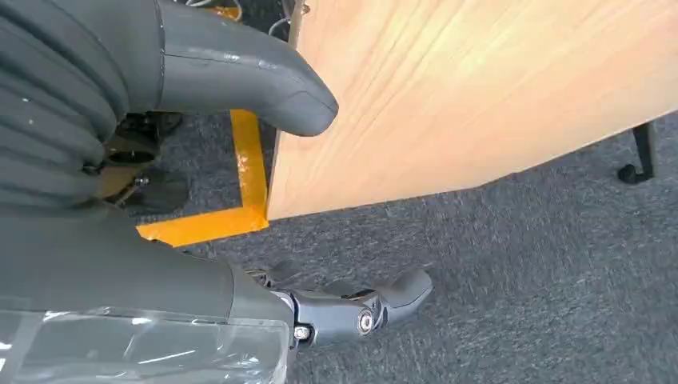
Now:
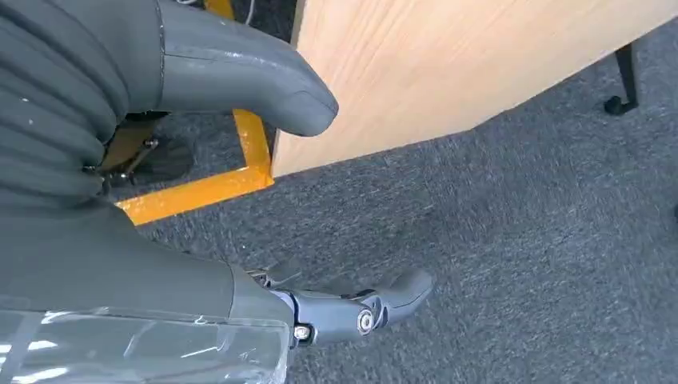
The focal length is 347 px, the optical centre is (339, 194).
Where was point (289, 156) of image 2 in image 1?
[285, 199]
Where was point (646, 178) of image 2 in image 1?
[661, 253]
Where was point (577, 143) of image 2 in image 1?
[588, 210]
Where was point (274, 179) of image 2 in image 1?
[269, 222]
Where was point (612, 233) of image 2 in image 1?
[624, 309]
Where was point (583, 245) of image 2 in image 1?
[591, 319]
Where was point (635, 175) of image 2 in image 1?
[649, 248]
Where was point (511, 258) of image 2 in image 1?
[512, 327]
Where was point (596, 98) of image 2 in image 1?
[609, 165]
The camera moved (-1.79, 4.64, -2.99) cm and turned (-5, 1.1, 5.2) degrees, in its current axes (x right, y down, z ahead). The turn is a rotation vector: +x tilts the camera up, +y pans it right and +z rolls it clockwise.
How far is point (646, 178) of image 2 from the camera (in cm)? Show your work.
In image 1: (661, 253)
Lens distortion: small
Without the rotation = (661, 253) rotated by (5, -1.1, -5.2) degrees = (649, 193)
Shift in y = 193 − 178 = 15 px
Pixels from centre = 193 − 194 = -1 px
Depth = (focal length × move down − pixels from centre × move ahead) ÷ shift = (347 × 4.64 − (-1) × (-2.99)) ÷ 15 = (1610.08 − 2.99) ÷ 15 = 1607.09 ÷ 15 = 107.1 cm
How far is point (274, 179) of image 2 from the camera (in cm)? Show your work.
In image 1: (269, 222)
Lens distortion: small
Without the rotation = (269, 222) rotated by (5, -1.1, -5.2) degrees = (264, 198)
Shift in y = 198 − 179 = 19 px
Pixels from centre = 198 − 194 = 4 px
Depth = (focal length × move down − pixels from centre × move ahead) ÷ shift = (347 × 4.64 − 4 × (-2.99)) ÷ 19 = (1610.08 − (-11.96)) ÷ 19 = 1622.04 ÷ 19 = 85.4 cm
